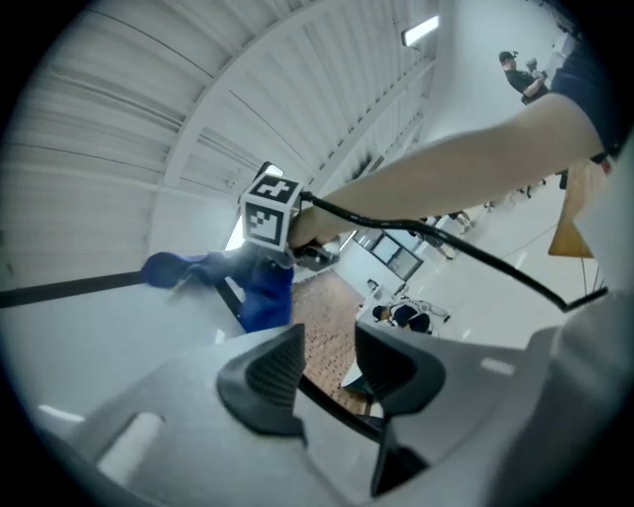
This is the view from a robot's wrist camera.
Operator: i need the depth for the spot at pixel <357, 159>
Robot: I'd say 2.486 m.
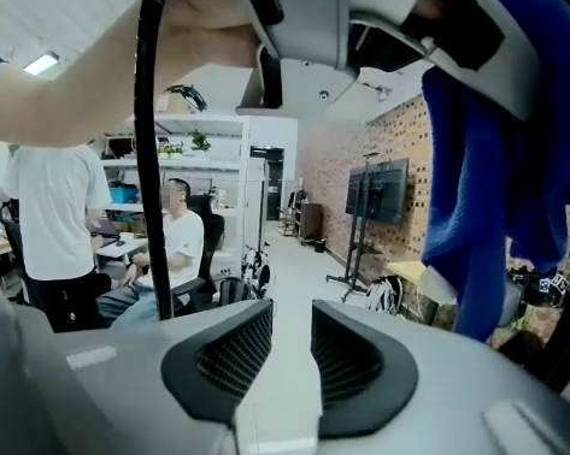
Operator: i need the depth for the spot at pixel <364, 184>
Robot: I'd say 2.165 m.
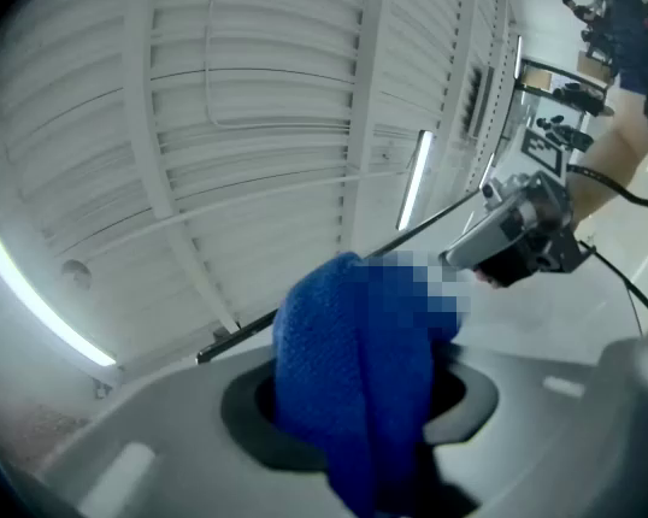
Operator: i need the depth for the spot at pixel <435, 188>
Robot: I'd say 2.335 m.
